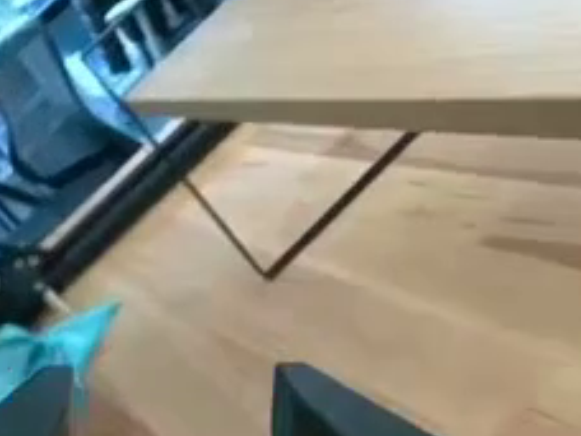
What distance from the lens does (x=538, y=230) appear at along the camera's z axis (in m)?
0.421

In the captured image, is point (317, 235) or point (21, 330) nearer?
point (317, 235)

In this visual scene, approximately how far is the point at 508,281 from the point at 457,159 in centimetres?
12.8

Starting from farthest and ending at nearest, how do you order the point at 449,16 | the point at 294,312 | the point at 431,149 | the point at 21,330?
the point at 21,330
the point at 431,149
the point at 294,312
the point at 449,16

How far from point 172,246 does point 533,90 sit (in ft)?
1.633

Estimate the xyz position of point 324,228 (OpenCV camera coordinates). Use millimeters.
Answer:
(19, 7, 544)

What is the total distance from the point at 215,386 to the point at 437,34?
27.3 cm

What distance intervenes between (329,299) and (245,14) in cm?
16.2

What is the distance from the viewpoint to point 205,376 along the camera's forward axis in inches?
19.12

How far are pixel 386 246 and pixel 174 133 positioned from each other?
401 mm

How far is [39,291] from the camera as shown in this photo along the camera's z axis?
737 millimetres

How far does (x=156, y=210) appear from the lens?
0.767 meters

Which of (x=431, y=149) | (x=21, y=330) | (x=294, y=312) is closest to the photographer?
(x=294, y=312)

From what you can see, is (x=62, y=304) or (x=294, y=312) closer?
(x=294, y=312)

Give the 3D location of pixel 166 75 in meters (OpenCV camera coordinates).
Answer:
(-0.067, -0.077, 0.445)

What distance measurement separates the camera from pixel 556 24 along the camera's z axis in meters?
0.221

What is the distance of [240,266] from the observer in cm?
57.2

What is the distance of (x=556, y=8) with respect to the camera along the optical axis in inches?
9.02

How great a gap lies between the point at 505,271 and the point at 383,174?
0.522ft

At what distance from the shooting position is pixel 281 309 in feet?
1.635

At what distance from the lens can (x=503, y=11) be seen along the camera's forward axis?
247 millimetres

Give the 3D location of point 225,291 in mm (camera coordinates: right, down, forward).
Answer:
(-45, 50, 557)
